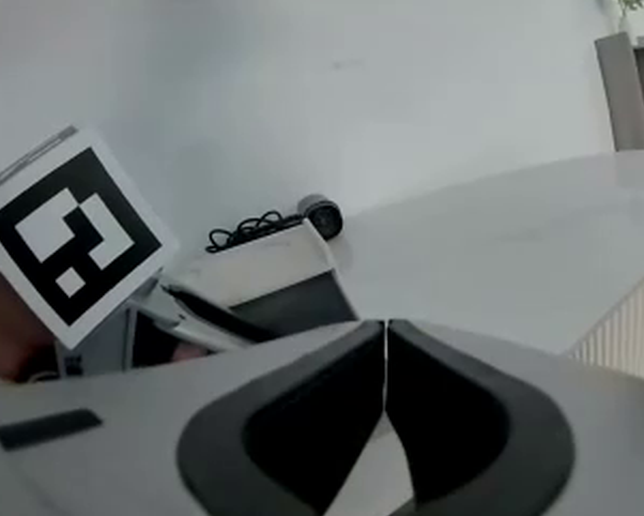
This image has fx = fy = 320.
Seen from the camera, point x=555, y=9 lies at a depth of sixty-two centimetres.
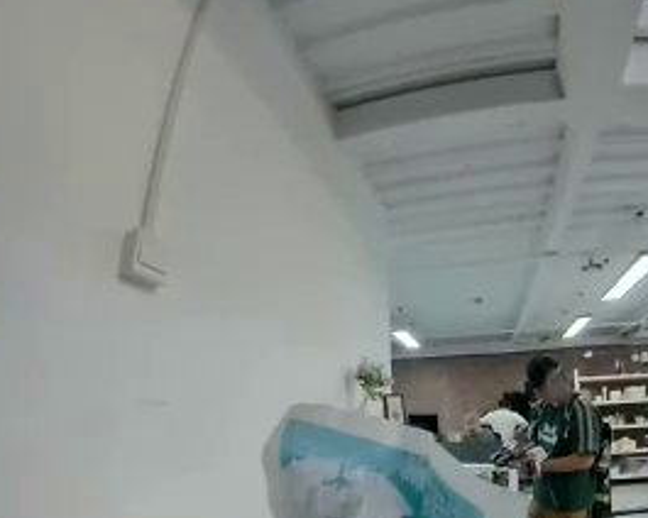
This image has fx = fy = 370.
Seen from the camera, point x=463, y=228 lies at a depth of three hundred six centimetres.
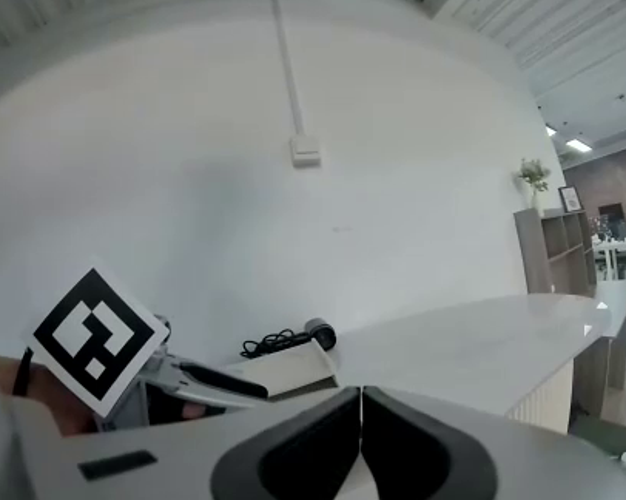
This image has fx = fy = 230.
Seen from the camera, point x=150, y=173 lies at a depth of sixty-four centimetres.
